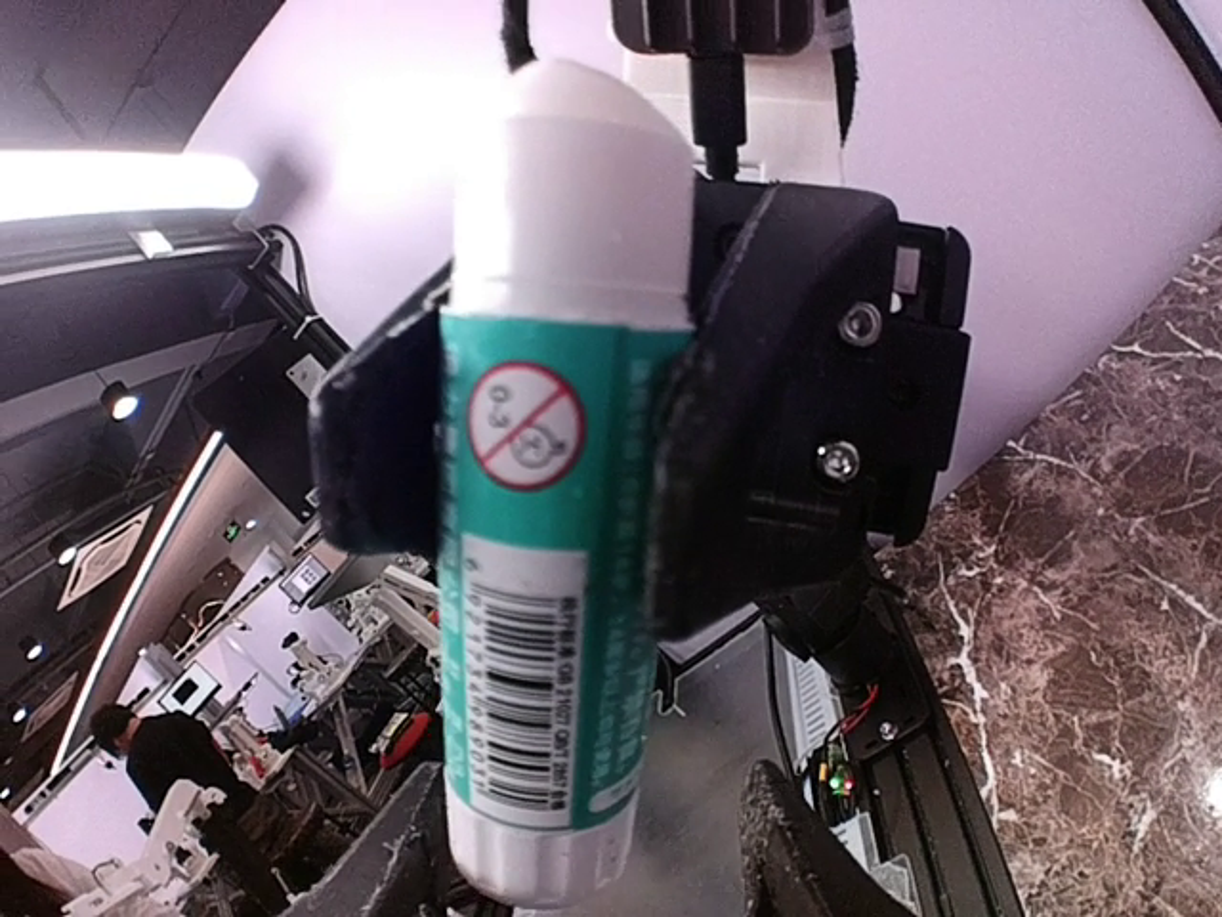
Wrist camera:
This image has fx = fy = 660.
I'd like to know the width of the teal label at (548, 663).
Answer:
1.8 centimeters
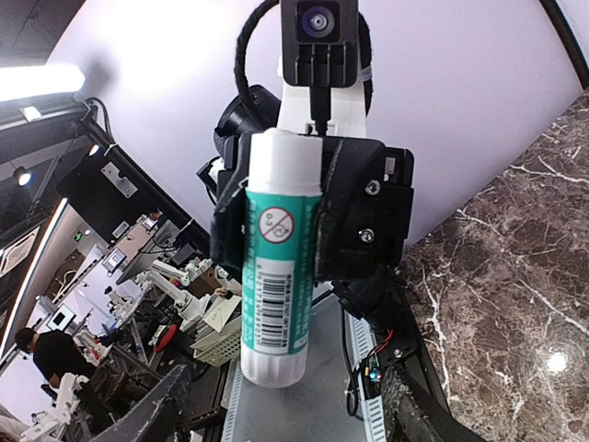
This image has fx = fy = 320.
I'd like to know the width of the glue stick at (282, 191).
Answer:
2.0 centimeters
